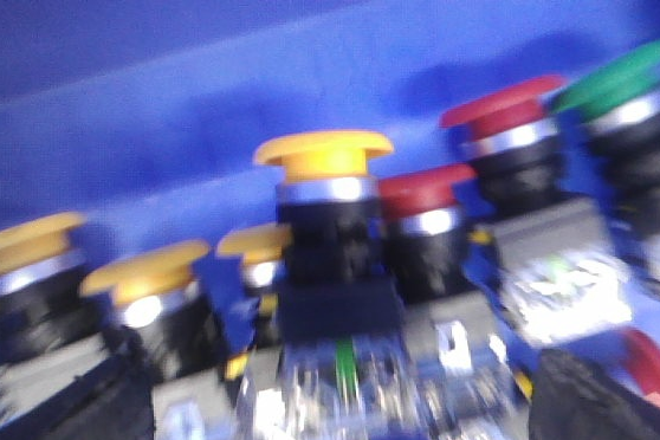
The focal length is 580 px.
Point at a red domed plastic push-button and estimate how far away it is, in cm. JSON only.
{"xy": [513, 107], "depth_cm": 16.5}
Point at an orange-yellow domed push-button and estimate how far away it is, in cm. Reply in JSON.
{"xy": [161, 271], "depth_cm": 16.4}
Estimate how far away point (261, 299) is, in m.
0.17
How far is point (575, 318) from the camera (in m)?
0.17
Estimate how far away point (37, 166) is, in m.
0.20
